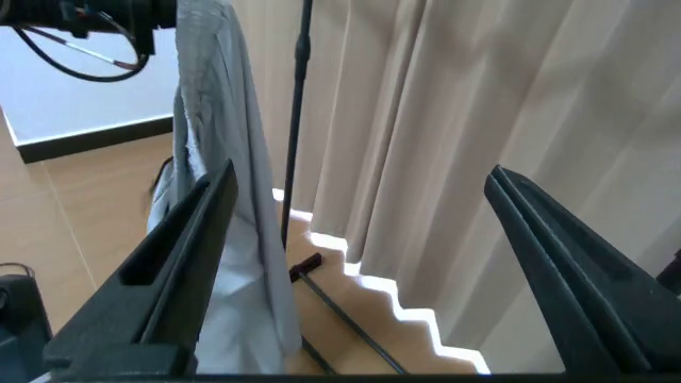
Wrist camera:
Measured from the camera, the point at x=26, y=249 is 1117 mm away.
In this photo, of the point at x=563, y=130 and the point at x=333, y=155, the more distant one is the point at x=333, y=155.
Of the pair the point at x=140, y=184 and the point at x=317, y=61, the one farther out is the point at x=140, y=184.
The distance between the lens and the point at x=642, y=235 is 644 mm.
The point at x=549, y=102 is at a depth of 672 mm.
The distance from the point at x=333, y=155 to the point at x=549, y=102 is 594 mm.
